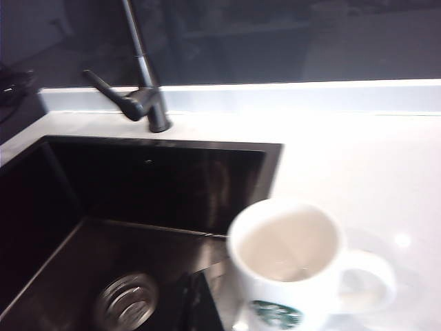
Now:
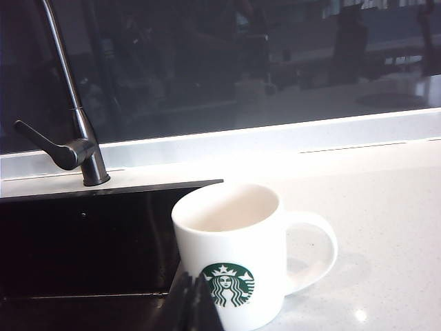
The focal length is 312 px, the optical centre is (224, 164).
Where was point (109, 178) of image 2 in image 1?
[171, 125]
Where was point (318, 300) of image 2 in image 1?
[362, 321]
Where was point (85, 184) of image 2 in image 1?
[148, 129]
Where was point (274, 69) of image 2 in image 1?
[361, 13]
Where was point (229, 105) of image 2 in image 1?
[300, 53]
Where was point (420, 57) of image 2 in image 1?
out of view
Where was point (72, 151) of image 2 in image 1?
[138, 103]
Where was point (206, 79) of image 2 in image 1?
[277, 22]
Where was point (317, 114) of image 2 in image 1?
[404, 71]
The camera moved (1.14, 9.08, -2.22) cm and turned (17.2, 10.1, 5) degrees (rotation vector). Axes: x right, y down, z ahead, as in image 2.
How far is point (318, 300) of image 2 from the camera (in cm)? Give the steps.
Match in image 1: (362, 321)
Lens distortion: small
Corrected for the turn = (362, 321) rotated by (-17.2, -10.1, -5) degrees = (341, 432)
Shift in y = 432 − 300 = 132 px
Pixels from centre = 432 − 164 = 268 px
Depth = (focal length × move down − pixels from centre × move ahead) / shift = (312 × 9.08 − 268 × (-2.22)) / 132 = (2832.96 − (-594.96)) / 132 = 3427.92 / 132 = 26.0 cm
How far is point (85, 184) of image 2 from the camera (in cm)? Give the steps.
Match in image 1: (148, 129)
Lens distortion: small
Corrected for the turn = (148, 129) rotated by (-17.2, -10.1, -5) degrees = (86, 234)
Shift in y = 234 − 184 = 50 px
Pixels from centre = 234 − 164 = 70 px
Depth = (focal length × move down − pixels from centre × move ahead) / shift = (312 × 9.08 − 70 × (-2.22)) / 50 = (2832.96 − (-155.4)) / 50 = 2988.36 / 50 = 59.8 cm
